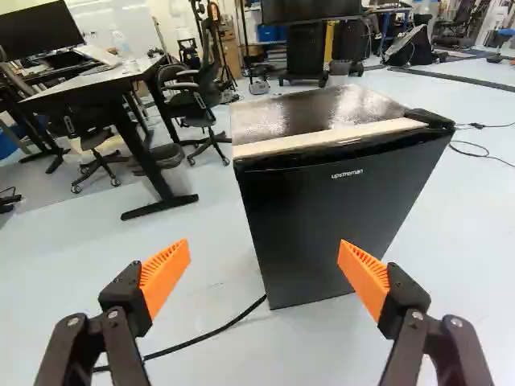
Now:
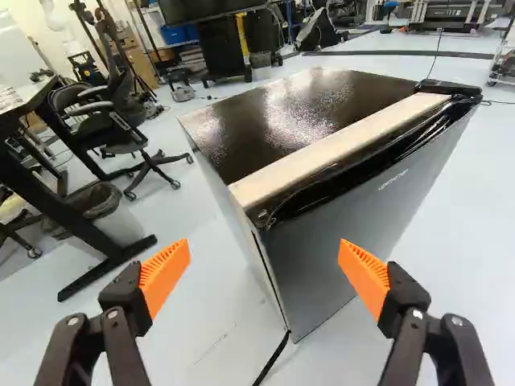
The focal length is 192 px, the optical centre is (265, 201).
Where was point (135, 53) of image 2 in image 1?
[230, 45]
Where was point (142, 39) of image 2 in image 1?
[239, 33]
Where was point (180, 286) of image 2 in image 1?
[203, 237]
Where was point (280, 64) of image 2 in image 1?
[359, 75]
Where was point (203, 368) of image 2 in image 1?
[198, 297]
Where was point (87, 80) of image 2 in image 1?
[187, 62]
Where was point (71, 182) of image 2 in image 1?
[154, 140]
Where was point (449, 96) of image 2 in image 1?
[425, 124]
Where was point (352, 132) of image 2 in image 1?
[331, 132]
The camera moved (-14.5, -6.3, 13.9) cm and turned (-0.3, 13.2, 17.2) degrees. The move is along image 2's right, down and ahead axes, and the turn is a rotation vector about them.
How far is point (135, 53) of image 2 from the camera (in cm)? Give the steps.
Match in image 1: (230, 45)
Lens distortion: small
Corrected for the turn = (230, 45) rotated by (0.3, -13.2, -17.2) degrees = (130, 53)
Parallax in x = 130 - 135 = -5 px, too small to triangulate
Depth by eye ~ 349.0 cm
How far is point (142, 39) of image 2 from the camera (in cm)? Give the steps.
Match in image 1: (239, 33)
Lens distortion: too large to triangulate
Depth by eye ~ 343.2 cm
